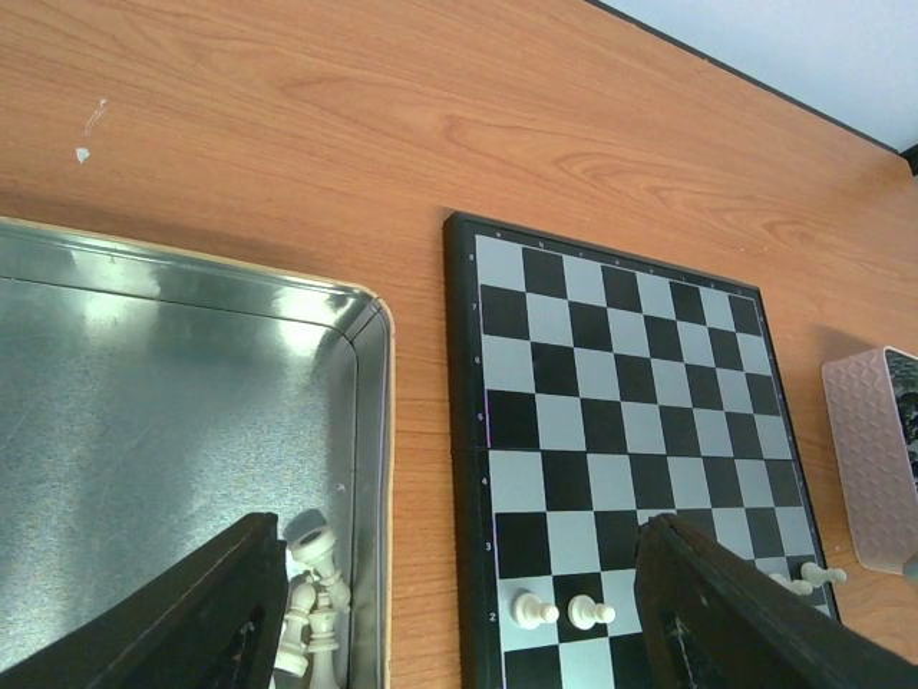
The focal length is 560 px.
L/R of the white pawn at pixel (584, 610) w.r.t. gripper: Right.
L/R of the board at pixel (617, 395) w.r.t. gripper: Right.
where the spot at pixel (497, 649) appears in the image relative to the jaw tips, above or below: Below.
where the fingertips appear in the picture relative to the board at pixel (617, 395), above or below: Below.
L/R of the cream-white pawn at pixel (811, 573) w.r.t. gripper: Right.
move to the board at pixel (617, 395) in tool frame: Right by 0.10 m, down by 0.10 m, forward by 0.23 m.
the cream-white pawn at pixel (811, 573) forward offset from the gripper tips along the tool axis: 0.20 m.
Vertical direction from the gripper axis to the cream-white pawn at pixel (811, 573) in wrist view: Down.
